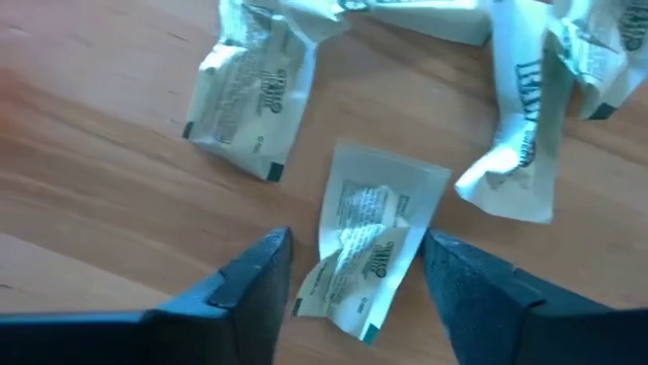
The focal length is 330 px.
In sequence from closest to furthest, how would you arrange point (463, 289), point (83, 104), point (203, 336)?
point (203, 336) < point (463, 289) < point (83, 104)

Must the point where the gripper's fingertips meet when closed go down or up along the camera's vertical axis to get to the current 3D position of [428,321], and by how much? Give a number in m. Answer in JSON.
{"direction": "down", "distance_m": 0.028}

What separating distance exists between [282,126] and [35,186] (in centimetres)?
8.4

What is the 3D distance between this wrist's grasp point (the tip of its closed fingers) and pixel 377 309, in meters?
0.024

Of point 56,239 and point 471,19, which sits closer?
point 471,19

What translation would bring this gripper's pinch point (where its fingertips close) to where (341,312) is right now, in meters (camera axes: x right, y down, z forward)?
(-0.006, 0.024, 0.001)

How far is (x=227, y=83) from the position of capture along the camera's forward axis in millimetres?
92

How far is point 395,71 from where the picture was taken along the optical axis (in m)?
0.094

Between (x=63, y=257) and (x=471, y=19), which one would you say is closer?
(x=471, y=19)

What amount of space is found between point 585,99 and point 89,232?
15.8 centimetres

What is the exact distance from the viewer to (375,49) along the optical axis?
3.67 inches

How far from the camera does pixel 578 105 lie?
0.312 ft

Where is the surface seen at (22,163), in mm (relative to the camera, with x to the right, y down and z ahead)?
(-98, -7, 105)

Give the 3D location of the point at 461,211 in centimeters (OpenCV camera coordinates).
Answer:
(4.1, 0.8, 10.3)

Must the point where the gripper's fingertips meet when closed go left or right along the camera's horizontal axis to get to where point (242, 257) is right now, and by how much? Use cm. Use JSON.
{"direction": "left", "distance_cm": 3.2}

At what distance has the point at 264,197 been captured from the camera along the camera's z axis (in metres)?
0.104

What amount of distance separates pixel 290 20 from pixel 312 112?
0.025 m

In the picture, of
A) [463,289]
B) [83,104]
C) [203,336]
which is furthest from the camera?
[83,104]

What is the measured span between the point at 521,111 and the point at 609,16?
0.031 metres

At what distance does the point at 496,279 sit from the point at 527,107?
0.049 m

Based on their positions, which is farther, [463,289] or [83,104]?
[83,104]

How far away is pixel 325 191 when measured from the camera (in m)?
0.103

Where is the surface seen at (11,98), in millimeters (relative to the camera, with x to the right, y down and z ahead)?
(-98, -26, 100)

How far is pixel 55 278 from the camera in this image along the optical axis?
11.3 centimetres

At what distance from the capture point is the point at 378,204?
0.103m

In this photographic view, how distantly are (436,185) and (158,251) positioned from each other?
93 mm

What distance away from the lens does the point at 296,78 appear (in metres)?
0.093
